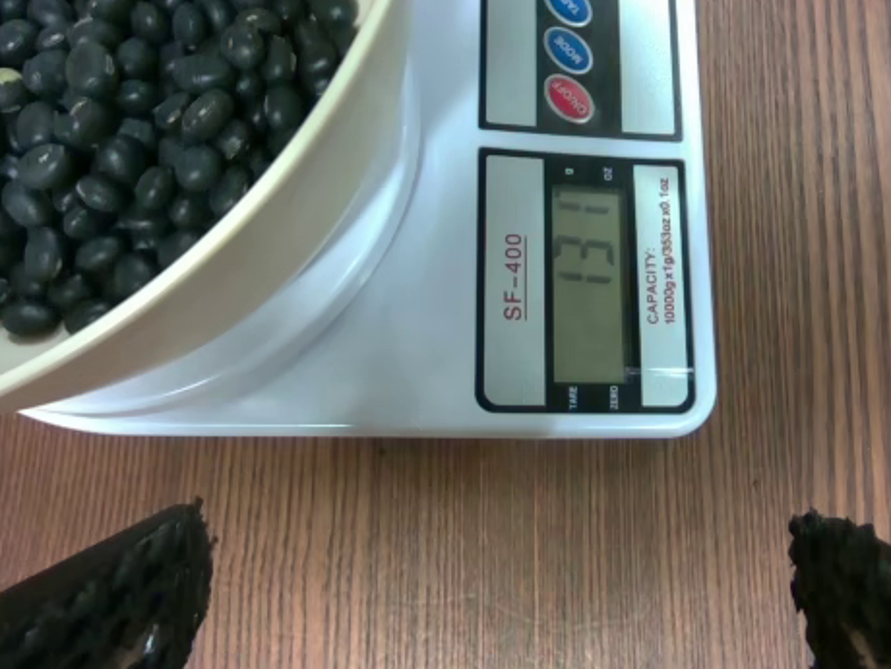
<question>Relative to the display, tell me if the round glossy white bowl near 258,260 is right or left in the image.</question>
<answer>Left</answer>
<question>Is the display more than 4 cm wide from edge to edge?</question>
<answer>No</answer>
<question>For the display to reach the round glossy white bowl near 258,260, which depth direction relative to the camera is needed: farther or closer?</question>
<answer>Closer</answer>
